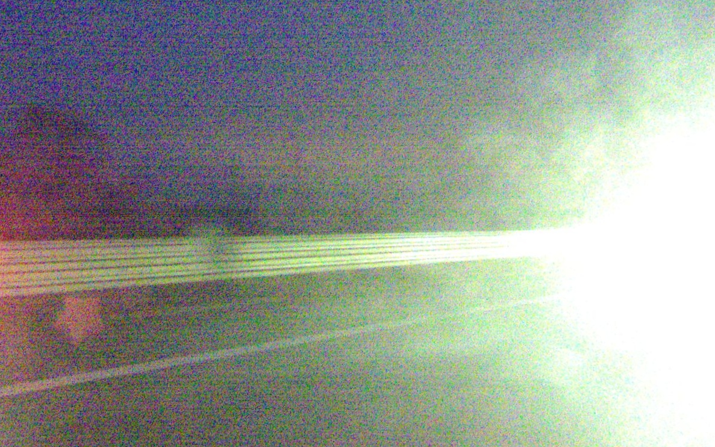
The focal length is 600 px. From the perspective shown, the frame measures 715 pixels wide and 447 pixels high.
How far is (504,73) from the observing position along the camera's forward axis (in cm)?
253

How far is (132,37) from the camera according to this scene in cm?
253

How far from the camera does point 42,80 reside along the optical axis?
2366 millimetres

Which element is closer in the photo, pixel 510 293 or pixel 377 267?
pixel 510 293

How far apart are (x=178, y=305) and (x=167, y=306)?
20 cm

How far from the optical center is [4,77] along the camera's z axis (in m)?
2.29

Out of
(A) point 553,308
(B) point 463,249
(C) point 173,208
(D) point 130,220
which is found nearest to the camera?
(A) point 553,308

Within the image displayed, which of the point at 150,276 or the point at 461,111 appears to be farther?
the point at 150,276

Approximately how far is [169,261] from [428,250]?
7.03 meters

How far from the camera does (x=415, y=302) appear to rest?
34.1 ft

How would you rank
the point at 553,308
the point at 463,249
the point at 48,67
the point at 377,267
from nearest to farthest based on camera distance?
the point at 48,67, the point at 553,308, the point at 377,267, the point at 463,249

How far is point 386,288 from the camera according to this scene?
487 inches

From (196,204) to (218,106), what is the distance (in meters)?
46.7

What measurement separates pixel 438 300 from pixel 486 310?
3.75 ft

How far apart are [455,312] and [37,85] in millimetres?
7903

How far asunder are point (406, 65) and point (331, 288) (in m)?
9.95

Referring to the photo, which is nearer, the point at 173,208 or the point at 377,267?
the point at 377,267

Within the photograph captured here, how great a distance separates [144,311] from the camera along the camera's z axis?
8731 mm

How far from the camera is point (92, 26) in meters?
2.38

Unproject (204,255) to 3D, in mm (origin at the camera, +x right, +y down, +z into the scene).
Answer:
(-2622, 526, 10011)

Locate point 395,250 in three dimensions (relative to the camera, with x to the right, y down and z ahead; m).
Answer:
(0.82, 0.60, 13.78)

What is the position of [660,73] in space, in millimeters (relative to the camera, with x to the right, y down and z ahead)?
(1208, -588, 2632)

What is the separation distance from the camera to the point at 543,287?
1314cm
